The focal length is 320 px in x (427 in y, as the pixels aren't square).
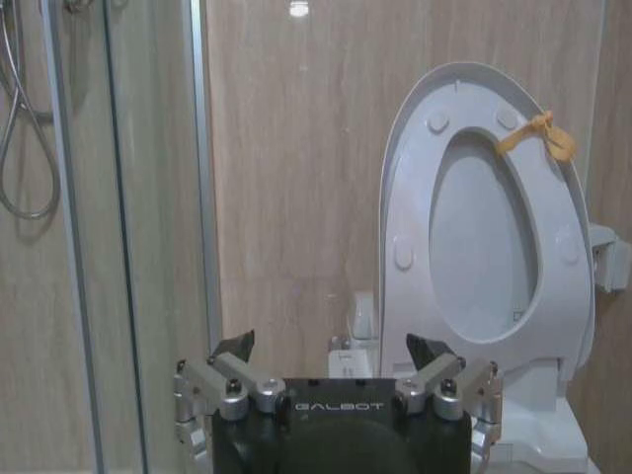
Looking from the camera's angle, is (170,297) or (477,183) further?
(170,297)

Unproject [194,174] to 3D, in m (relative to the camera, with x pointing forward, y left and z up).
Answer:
(0.854, 0.338, 0.140)

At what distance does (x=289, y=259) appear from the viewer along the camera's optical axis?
36.34 inches

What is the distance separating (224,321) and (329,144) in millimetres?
490

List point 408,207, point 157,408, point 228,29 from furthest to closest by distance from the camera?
point 228,29 > point 157,408 > point 408,207

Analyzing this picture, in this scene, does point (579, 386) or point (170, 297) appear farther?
point (579, 386)

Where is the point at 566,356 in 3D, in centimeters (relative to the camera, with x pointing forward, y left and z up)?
(59.4, -45.9, -15.8)

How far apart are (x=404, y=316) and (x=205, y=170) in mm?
601

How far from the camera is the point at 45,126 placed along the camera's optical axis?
0.879 m

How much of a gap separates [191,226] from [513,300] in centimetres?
76.9

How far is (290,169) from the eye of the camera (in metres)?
0.895

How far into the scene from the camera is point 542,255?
568 millimetres

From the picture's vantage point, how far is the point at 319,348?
0.950m

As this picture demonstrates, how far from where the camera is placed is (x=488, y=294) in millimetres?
644

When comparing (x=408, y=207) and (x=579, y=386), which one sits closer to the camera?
(x=408, y=207)

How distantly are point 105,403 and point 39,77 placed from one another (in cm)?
76.6

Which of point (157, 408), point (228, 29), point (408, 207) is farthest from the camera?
point (228, 29)

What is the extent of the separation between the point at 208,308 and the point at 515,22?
1.029 meters

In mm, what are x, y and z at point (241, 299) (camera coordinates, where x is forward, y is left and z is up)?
(934, 231, -122)

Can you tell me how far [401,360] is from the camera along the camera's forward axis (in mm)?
603

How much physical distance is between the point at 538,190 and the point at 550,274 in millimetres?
116

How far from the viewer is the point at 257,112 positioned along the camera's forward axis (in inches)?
34.73

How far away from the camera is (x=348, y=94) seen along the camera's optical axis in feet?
2.864
